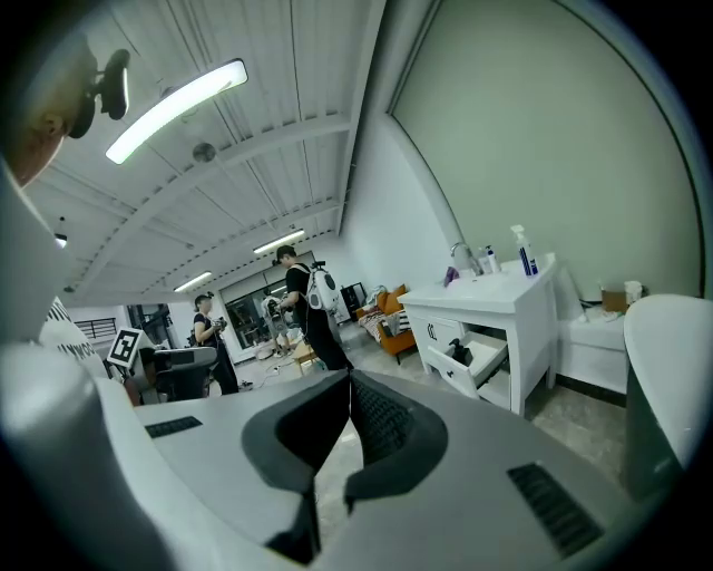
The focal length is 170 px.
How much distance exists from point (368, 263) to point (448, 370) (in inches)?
123.59

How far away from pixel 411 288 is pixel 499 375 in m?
1.64

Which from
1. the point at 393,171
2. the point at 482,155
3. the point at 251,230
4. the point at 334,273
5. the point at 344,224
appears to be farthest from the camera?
the point at 334,273

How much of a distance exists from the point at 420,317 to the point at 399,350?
29.32 inches

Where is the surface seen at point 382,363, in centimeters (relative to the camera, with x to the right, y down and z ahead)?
(37.2, 92.8, 197.5)

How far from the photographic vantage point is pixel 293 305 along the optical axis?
166.7 cm

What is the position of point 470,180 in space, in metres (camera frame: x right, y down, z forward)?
(0.856, -0.788, 0.949)

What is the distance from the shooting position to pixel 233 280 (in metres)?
4.32

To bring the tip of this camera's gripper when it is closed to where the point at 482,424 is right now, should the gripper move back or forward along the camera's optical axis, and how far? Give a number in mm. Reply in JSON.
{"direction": "back", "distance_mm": 61}

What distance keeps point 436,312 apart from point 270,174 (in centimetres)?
257.0

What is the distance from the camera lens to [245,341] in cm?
439.1

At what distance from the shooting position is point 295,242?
4.63 m

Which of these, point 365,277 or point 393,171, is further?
point 365,277

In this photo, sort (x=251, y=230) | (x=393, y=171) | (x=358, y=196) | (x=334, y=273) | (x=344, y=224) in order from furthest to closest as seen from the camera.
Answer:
1. (x=334, y=273)
2. (x=344, y=224)
3. (x=251, y=230)
4. (x=358, y=196)
5. (x=393, y=171)

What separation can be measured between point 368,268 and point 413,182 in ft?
8.29

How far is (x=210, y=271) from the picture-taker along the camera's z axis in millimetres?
3136

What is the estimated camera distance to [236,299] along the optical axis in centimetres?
435.6

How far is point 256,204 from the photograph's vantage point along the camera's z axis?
7.893 ft

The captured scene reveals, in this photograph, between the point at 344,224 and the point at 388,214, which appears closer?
the point at 388,214

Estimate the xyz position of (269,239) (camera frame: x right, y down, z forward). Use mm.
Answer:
(-1960, -1153, 3618)

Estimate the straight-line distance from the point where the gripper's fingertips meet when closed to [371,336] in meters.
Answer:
3.14

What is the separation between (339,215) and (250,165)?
2.36 metres

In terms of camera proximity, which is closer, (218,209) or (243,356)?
(218,209)

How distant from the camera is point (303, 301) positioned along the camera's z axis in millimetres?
1723

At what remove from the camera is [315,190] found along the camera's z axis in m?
2.76

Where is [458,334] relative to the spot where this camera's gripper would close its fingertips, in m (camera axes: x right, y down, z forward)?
(0.597, 0.201, 0.726)

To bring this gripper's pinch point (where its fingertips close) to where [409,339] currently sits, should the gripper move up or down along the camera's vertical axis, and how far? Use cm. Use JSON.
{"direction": "down", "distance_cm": 51.9}
